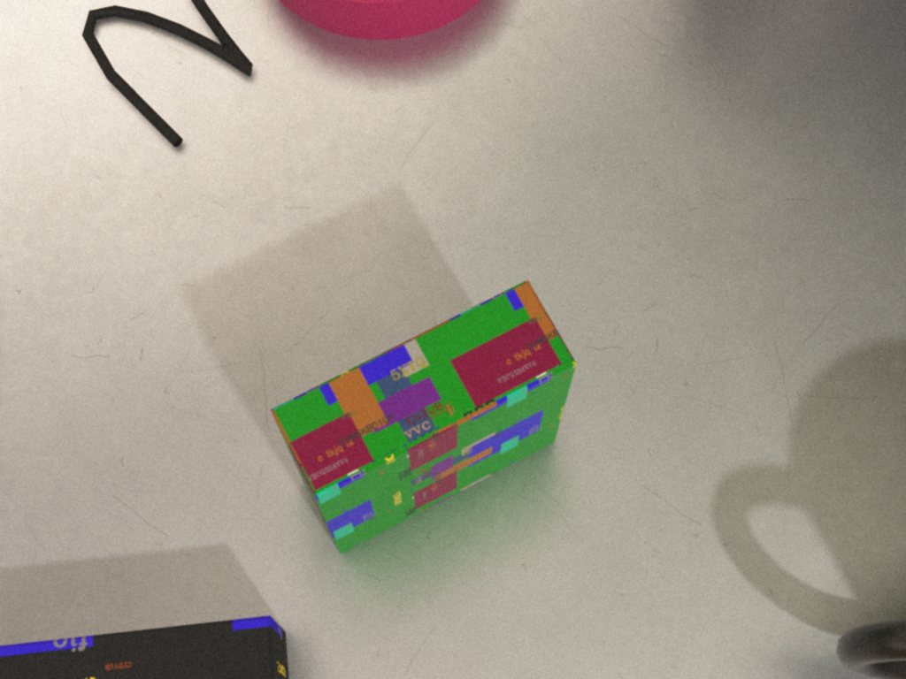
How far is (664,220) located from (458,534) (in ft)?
0.401

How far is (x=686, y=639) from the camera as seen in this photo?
44.2 centimetres

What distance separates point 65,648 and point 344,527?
0.081 m

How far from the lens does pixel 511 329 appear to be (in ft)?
1.246

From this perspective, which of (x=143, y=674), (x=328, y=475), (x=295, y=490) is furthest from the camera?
(x=295, y=490)

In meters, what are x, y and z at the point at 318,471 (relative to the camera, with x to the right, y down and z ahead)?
(-0.033, 0.033, 0.369)

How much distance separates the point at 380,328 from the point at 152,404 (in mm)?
75

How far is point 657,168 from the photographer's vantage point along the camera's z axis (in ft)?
1.601

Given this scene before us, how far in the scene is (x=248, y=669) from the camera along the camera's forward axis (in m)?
0.400

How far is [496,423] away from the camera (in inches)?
15.54

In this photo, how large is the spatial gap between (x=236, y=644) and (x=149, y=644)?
0.023 m

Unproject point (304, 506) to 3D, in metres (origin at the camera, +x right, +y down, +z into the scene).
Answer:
(-0.045, 0.051, 0.454)

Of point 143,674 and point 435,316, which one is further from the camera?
point 435,316

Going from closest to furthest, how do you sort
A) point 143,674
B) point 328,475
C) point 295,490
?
point 328,475
point 143,674
point 295,490

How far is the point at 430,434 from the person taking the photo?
0.371 m

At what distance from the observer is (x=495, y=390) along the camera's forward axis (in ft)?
1.230

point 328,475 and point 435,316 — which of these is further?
point 435,316

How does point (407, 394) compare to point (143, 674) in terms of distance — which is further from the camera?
point (143, 674)

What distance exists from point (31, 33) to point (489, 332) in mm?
220

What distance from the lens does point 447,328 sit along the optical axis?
380mm

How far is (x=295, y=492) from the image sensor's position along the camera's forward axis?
456mm

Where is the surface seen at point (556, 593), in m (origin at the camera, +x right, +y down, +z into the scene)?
(0.031, 0.076, 0.446)

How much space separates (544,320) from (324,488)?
0.070 m
